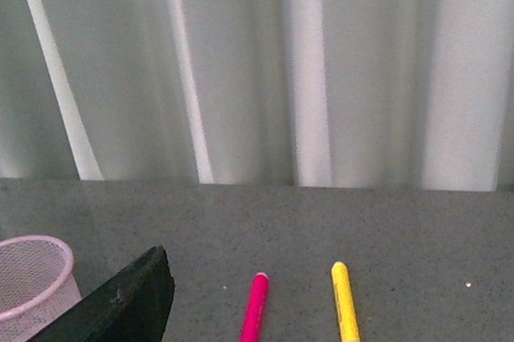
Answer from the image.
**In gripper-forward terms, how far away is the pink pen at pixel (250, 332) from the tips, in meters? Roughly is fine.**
About 0.22 meters

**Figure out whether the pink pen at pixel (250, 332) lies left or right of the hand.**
Left

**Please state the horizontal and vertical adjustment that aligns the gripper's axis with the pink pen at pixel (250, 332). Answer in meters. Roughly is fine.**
0.08 meters to the left; 0.28 meters down

